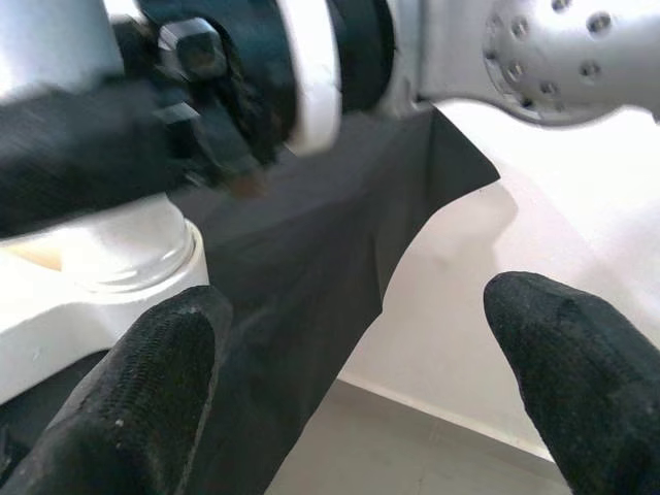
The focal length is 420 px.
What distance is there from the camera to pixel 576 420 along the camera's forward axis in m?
0.069

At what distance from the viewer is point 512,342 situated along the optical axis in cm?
8.9

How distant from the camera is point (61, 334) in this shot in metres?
0.216

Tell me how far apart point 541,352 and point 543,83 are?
94mm

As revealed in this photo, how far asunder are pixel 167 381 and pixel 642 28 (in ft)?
0.460

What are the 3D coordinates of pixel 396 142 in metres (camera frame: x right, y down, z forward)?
(0.063, -0.104, 0.420)

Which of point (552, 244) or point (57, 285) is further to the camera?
point (552, 244)

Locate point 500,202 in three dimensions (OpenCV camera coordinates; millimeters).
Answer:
(210, -55, 528)

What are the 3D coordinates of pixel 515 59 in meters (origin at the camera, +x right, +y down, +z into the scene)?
(0.057, -0.059, 0.131)

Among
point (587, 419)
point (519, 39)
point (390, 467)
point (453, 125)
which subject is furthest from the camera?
point (390, 467)

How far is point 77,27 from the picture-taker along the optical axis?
4.51 inches

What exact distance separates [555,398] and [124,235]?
196mm

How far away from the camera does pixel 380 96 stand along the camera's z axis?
0.143m

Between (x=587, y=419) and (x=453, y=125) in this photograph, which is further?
(x=453, y=125)

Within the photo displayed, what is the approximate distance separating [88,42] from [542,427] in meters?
0.144

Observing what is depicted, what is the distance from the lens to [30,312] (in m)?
0.203

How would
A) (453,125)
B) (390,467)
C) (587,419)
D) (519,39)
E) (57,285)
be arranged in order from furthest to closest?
(390,467) > (453,125) > (57,285) > (519,39) > (587,419)

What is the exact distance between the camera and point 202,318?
0.273ft

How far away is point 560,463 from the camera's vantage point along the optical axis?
0.241 feet

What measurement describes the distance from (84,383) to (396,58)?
122 millimetres

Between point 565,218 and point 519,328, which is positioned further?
point 565,218

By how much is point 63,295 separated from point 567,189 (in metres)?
0.486

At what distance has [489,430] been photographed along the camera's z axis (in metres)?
0.822
